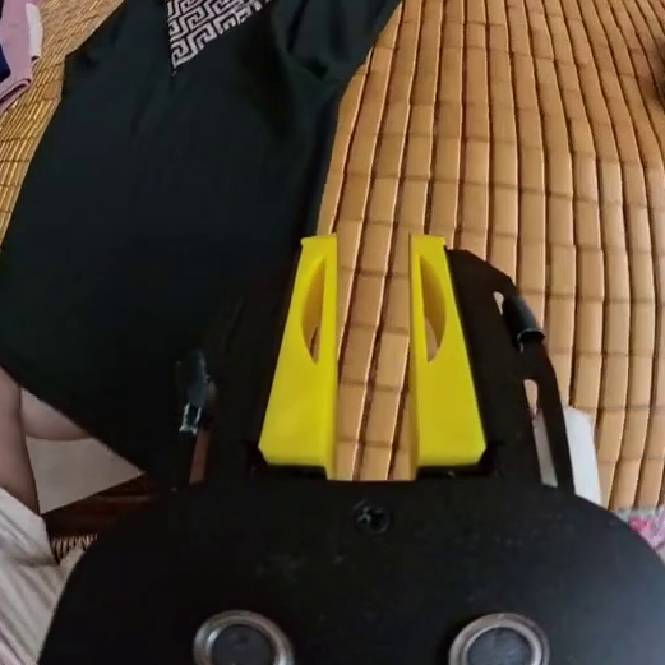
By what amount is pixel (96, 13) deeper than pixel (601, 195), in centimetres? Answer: Around 17.4 centimeters
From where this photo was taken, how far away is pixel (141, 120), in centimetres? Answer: Around 29.8 centimeters
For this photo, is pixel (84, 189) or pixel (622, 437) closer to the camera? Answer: Pixel (622, 437)
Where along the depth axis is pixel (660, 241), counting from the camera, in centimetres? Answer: Around 19.3 centimeters
